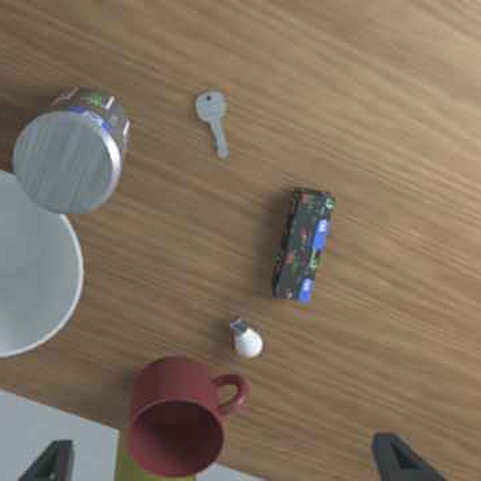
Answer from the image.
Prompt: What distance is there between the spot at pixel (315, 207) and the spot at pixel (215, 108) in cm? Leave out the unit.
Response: 11.4

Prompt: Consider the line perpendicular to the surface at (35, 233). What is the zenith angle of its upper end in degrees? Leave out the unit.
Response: 0

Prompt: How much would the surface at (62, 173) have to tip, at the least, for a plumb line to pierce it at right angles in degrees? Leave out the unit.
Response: 0

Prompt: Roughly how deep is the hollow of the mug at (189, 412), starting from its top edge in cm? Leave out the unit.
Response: 6.7

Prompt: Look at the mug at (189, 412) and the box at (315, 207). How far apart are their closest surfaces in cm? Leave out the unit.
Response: 7.9

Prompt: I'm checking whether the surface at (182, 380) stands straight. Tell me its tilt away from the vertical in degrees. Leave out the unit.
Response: 2

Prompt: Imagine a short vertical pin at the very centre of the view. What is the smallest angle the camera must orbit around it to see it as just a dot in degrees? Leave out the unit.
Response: 22

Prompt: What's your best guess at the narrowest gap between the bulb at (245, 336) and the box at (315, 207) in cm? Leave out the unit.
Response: 3.5

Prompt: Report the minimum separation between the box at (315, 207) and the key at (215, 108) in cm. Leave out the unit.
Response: 6.4

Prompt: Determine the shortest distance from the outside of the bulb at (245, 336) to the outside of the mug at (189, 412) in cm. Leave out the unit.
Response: 1.7

